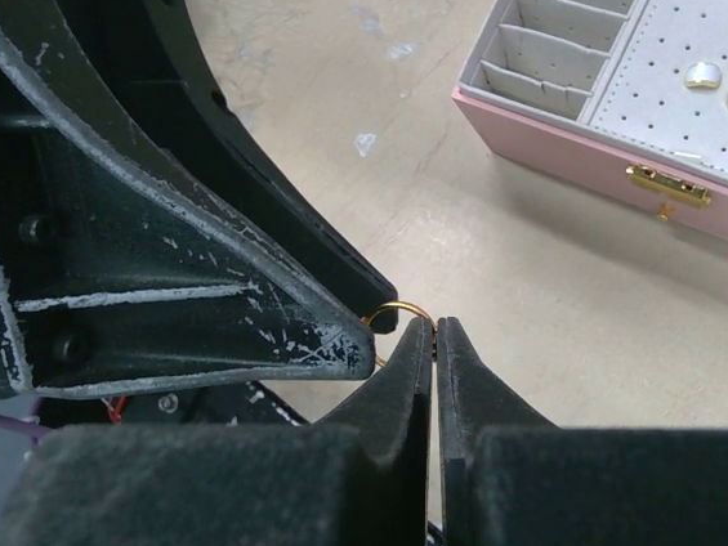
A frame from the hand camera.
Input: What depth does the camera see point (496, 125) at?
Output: about 11in
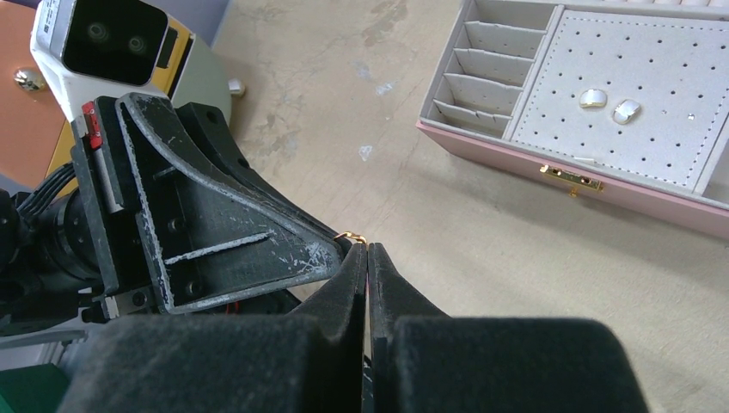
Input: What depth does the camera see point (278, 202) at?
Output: about 7in
